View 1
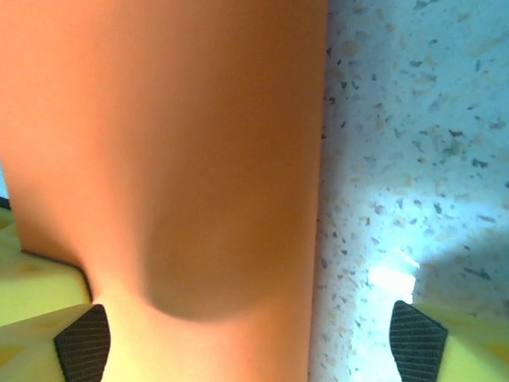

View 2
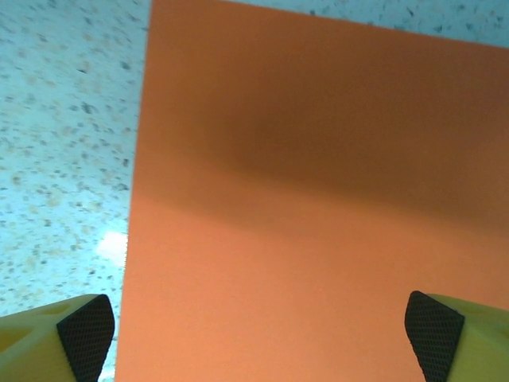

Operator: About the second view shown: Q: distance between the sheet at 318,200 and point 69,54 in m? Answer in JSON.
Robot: {"result_m": 0.128}
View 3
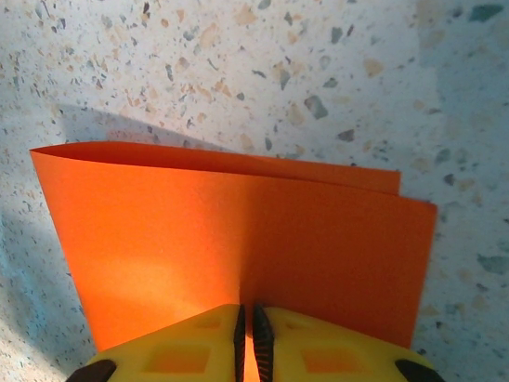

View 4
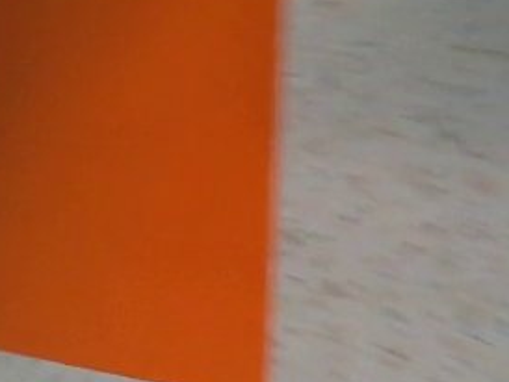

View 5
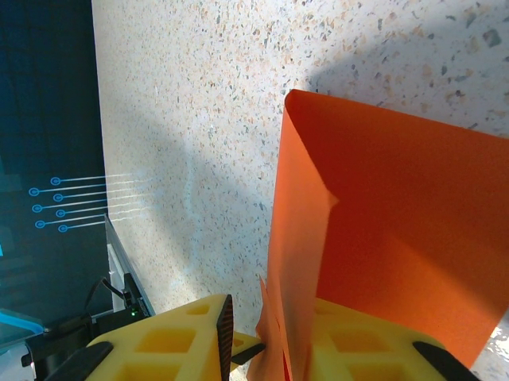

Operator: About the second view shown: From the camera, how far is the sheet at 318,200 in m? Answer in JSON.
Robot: {"result_m": 0.140}
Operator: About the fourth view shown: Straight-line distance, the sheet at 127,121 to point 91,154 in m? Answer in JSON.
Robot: {"result_m": 0.024}
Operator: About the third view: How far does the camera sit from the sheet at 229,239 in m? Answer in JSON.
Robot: {"result_m": 0.082}
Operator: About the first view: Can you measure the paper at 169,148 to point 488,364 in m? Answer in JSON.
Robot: {"result_m": 0.076}
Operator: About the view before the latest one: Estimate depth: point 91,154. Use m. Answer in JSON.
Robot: {"result_m": 0.295}
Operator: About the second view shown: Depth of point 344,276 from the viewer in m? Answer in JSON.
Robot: {"result_m": 0.146}
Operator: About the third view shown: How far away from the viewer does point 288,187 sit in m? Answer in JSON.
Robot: {"result_m": 0.071}
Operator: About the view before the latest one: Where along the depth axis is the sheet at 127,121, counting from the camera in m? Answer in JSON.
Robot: {"result_m": 0.283}
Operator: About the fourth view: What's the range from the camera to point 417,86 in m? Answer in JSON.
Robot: {"result_m": 0.206}
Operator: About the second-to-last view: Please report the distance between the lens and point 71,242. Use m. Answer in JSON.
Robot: {"result_m": 0.298}
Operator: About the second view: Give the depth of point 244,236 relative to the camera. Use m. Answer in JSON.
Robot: {"result_m": 0.146}
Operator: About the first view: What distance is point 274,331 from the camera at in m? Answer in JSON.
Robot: {"result_m": 0.108}
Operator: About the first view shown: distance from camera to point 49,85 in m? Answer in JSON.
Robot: {"result_m": 0.086}
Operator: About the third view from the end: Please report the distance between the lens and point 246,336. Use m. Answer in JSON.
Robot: {"result_m": 0.091}
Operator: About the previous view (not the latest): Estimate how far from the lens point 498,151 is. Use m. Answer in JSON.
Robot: {"result_m": 0.189}
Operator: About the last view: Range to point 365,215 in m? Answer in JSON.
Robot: {"result_m": 0.107}
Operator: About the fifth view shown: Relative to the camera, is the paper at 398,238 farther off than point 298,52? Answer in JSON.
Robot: {"result": false}
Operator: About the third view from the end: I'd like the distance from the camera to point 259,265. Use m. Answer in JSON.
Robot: {"result_m": 0.081}
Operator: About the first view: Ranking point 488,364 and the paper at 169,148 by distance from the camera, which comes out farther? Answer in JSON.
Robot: {"result": "paper at 169,148"}
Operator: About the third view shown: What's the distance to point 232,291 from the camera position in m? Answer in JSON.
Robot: {"result_m": 0.088}
